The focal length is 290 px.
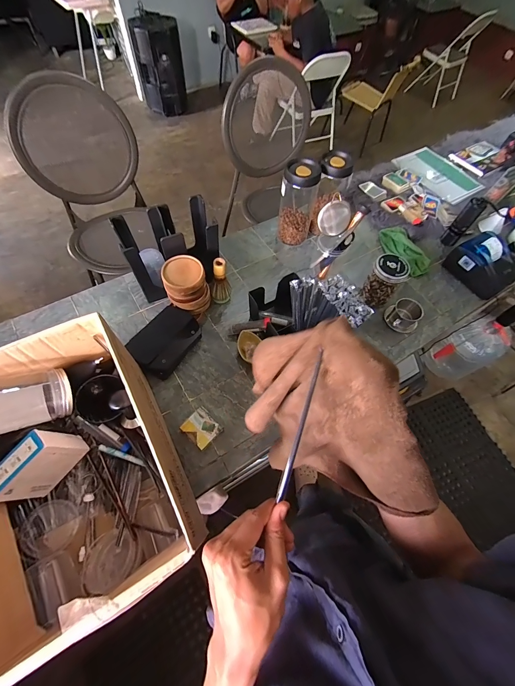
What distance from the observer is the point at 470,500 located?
1566 mm

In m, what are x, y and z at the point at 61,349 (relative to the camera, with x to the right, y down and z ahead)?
(-0.350, 0.012, 0.513)

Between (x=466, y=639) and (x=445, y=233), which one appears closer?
(x=466, y=639)

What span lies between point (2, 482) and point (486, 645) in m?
0.62

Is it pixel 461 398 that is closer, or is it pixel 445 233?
pixel 445 233

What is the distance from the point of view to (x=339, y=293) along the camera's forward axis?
0.59 metres

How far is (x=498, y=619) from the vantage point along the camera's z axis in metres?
0.24

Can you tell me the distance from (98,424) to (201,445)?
208 millimetres

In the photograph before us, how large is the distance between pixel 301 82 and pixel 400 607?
1666 millimetres

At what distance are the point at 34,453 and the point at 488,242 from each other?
48.54 inches

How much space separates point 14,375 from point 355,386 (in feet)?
1.85

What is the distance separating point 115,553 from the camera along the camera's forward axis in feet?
1.63

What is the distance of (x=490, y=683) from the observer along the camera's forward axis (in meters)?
0.20

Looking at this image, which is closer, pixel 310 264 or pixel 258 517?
pixel 258 517

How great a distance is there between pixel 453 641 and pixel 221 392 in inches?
21.38

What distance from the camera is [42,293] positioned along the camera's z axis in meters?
1.99

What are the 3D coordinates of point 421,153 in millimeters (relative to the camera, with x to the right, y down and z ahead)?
(713, -823, 1243)

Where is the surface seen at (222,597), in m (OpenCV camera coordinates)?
(-0.032, 0.228, 0.257)

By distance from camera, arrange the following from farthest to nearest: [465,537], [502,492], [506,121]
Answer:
[502,492] → [506,121] → [465,537]

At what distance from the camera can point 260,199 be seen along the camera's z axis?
1.38 meters

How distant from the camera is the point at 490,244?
2.842 feet

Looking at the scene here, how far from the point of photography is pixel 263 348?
35.4cm

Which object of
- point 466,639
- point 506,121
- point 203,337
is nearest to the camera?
point 466,639
